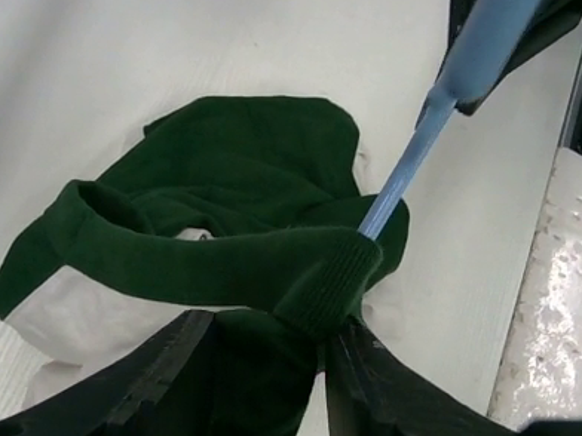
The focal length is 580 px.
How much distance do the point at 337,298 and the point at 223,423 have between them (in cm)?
4.4

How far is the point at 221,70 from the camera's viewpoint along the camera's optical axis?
0.474 m

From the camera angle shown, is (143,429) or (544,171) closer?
(143,429)

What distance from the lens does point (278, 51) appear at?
491 mm

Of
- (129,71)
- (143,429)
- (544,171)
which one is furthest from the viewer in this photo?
(544,171)

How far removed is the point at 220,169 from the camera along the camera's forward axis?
412mm

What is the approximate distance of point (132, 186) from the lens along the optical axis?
39.4 centimetres

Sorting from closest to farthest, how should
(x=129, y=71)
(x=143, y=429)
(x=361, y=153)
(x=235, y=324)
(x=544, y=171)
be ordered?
(x=143, y=429)
(x=235, y=324)
(x=129, y=71)
(x=361, y=153)
(x=544, y=171)

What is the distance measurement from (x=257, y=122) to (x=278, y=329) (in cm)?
30.6

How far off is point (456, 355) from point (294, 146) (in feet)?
0.704

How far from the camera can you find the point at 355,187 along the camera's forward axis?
1.423 ft

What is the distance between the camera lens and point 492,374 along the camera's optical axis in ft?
1.537

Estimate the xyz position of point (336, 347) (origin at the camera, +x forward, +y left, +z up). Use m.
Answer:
(0.123, -0.010, -0.028)

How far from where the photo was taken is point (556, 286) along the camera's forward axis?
0.504 m

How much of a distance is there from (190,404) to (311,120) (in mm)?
330

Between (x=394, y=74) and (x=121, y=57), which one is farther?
(x=394, y=74)

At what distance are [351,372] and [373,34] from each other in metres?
0.462

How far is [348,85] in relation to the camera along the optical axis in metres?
0.500

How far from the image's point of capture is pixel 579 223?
0.526 meters

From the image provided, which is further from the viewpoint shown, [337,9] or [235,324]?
[337,9]

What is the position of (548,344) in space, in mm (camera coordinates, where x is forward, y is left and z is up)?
(488, -220, -109)

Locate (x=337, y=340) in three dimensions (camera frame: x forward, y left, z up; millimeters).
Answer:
(125, -10, -27)

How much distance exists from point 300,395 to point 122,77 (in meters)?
0.372
